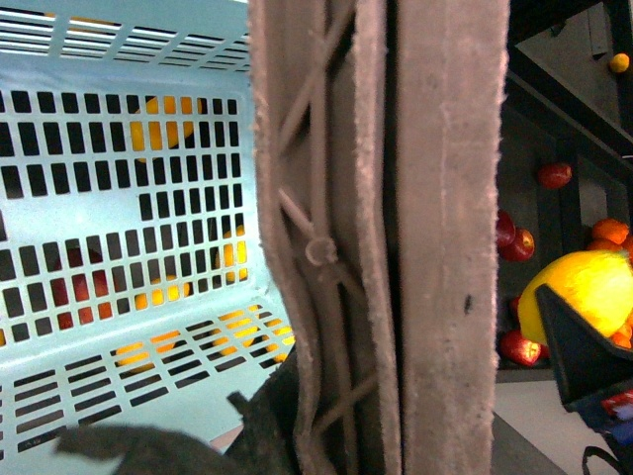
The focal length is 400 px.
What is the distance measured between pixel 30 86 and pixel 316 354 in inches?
11.48

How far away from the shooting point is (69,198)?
0.27m

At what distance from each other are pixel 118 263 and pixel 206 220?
78 millimetres

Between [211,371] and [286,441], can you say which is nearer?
[286,441]

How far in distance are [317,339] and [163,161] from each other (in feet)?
0.90

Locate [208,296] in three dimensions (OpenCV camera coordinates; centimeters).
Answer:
(-9.6, 4.7, 35.1)

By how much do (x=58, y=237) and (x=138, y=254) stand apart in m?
0.06

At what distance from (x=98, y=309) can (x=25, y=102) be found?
156mm

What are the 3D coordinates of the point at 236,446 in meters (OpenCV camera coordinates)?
(-0.015, 0.040, 0.076)

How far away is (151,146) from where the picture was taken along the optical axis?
0.30 metres

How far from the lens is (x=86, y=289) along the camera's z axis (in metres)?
0.29

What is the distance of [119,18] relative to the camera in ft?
0.61

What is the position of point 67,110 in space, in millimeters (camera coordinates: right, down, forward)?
(-172, -92, 271)

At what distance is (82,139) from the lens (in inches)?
10.61

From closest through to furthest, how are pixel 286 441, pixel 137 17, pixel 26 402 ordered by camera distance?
pixel 286 441 < pixel 137 17 < pixel 26 402

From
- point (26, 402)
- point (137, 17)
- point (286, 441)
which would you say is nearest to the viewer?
point (286, 441)

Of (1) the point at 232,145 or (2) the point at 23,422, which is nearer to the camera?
(2) the point at 23,422

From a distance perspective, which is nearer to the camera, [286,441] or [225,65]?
[286,441]

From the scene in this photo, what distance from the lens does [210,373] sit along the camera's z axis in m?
0.27

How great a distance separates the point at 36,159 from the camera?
0.26m

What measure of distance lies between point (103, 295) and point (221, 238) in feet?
0.33

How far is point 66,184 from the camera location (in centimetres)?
26.7

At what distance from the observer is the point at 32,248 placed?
0.28m
